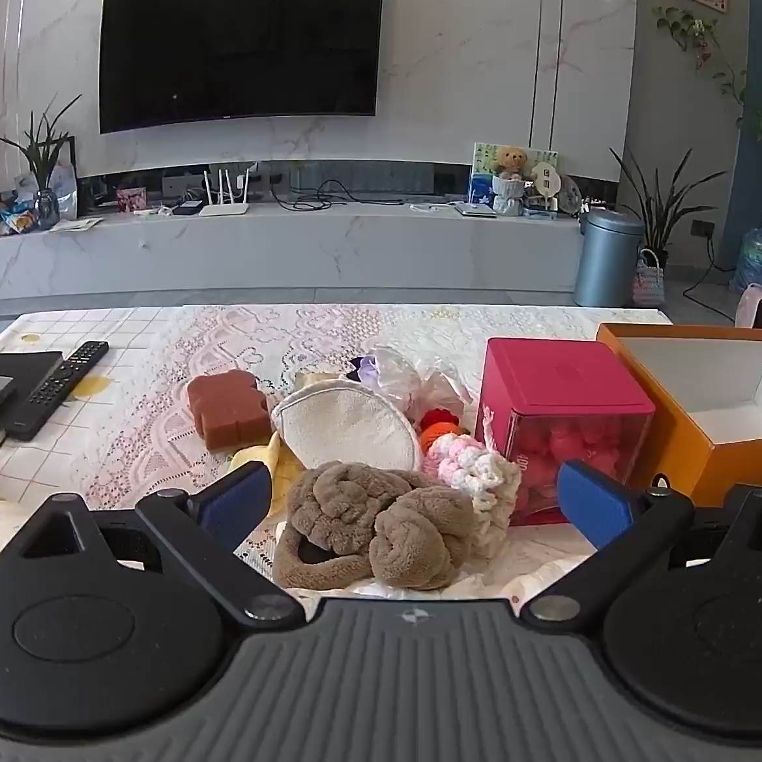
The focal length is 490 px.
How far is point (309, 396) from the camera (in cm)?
41.8
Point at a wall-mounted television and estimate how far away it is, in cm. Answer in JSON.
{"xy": [242, 42], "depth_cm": 150.9}
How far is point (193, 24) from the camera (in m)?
1.43
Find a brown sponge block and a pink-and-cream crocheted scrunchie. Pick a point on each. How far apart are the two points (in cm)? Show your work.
Brown sponge block: at (230, 406), depth ≈ 44.4 cm
Pink-and-cream crocheted scrunchie: at (473, 469), depth ≈ 34.3 cm
Difference across the image ≈ 22.1 cm
Depth difference = 44.4 - 34.3 = 10.1 cm
Distance = √(difference across the image² + depth difference²) = √(22.1² + 10.1²) = 24.3 cm
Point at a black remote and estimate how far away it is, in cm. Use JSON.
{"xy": [64, 386], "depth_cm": 48.6}
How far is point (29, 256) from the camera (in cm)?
161.9
